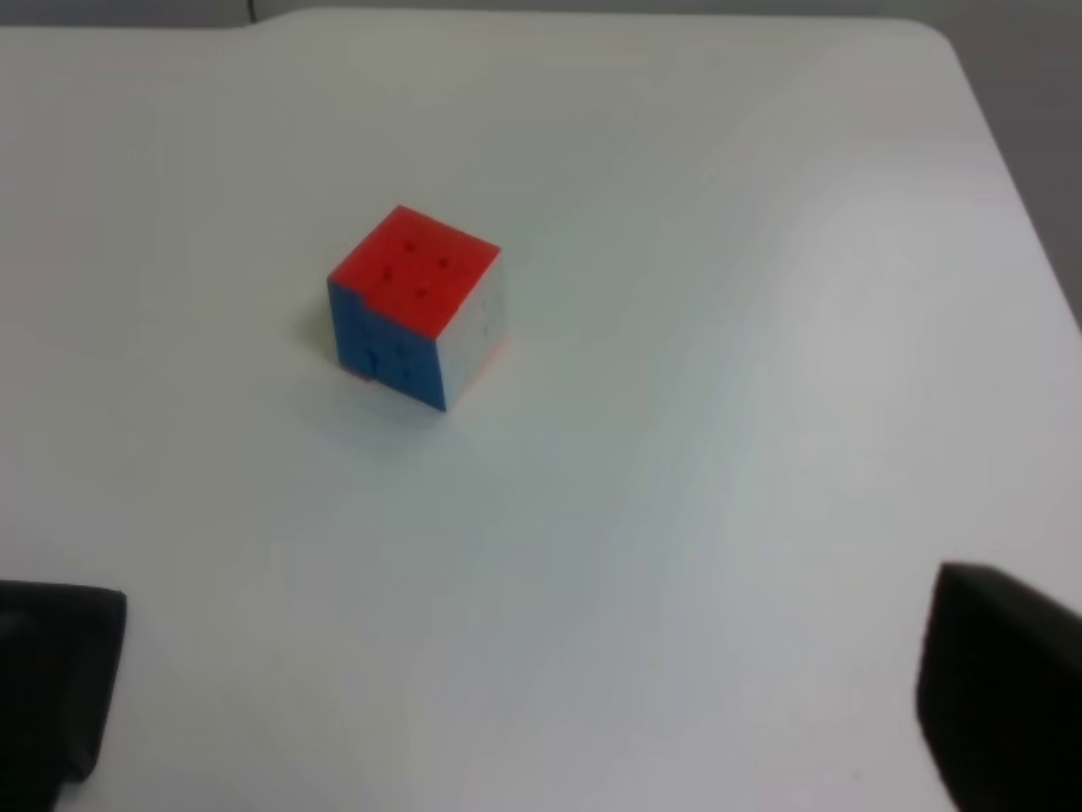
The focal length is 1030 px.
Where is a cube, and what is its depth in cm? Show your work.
Position in the image: (418, 320)
Opposite edges: (335, 271), (497, 340)
Size in the image = √((497 − 335)² + (340 − 271)²) = 176 px
Actual size ≈ 7.6 cm
Distance from the camera = focal length × actual size / size in the image = 1030 × 7.6 / 176 = 44.5 cm
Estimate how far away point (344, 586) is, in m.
0.401
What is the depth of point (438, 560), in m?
0.408
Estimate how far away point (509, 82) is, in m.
0.571
